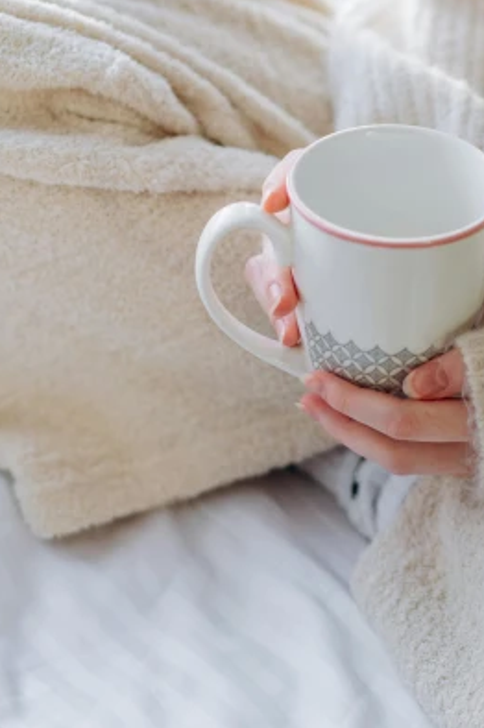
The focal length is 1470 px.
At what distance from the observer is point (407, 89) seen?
848 mm

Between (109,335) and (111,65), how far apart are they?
16cm

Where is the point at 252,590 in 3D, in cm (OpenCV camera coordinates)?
(1, 13, 83)

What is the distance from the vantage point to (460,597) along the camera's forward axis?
764 mm

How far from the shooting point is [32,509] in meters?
0.86

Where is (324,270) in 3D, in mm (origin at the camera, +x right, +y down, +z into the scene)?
(36, -41, 646)

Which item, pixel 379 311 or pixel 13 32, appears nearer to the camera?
pixel 379 311

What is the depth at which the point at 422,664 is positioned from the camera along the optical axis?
0.76 m

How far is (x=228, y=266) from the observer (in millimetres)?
837

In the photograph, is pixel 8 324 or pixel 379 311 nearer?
pixel 379 311

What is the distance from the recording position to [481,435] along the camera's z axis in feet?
2.36

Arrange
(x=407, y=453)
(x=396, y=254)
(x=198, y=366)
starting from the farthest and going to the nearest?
(x=198, y=366)
(x=407, y=453)
(x=396, y=254)

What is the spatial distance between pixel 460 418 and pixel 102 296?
9.3 inches

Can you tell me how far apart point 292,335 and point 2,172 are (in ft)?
0.65

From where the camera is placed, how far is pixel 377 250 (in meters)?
0.62

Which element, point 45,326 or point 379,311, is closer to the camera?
point 379,311

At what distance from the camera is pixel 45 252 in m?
0.83

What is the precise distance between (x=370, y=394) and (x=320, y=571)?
18 cm

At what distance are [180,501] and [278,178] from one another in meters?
0.25

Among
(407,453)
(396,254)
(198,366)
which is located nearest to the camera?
(396,254)

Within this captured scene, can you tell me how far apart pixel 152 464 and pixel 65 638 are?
0.13 m

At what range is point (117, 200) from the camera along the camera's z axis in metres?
0.83

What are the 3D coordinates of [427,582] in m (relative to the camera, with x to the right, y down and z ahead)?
(0.10, 0.12, 0.79)
